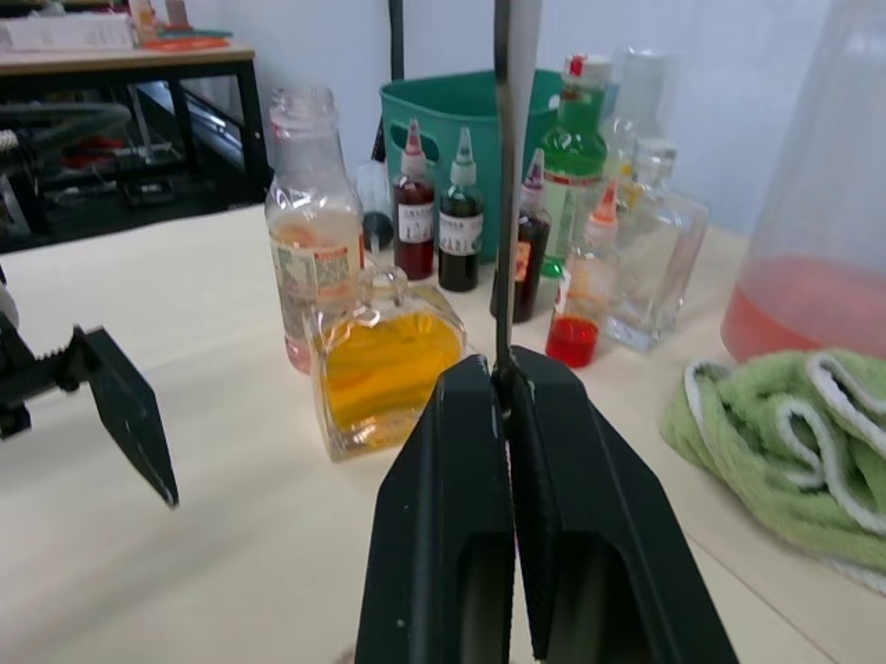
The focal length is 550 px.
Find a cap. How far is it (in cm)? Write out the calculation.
Location: (463, 173)
Opposite edges: (463, 126), (463, 186)
Apparent size = 186 - 126 = 60 px
Actual size: about 4.8 cm
Distance = focal length * actual size / apparent size = 550 * 4.8 / 60 = 44.0 cm
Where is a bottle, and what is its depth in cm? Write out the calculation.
Location: (312, 206)
Opposite edges: (270, 234), (358, 220)
Apparent size = sqrt((358 - 270)^2 + (234 - 220)^2) = 89 px
Actual size: about 5.9 cm
Distance = focal length * actual size / apparent size = 550 * 5.9 / 89 = 36.5 cm
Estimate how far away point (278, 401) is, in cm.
38.5
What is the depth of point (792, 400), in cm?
30.2
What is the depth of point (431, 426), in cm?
7.1
